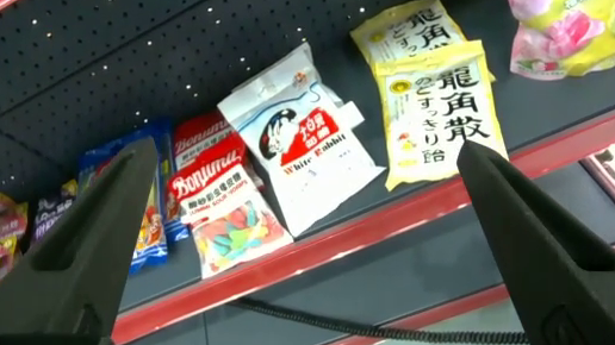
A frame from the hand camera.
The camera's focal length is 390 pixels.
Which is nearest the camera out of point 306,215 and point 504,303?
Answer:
Point 306,215.
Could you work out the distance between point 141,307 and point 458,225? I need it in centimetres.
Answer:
61.8 cm.
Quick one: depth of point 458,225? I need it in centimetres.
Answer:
82.6 cm.
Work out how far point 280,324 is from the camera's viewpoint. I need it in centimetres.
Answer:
83.8 cm.
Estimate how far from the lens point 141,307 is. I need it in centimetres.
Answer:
50.5 cm.
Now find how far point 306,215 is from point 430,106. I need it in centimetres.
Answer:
20.0 cm.
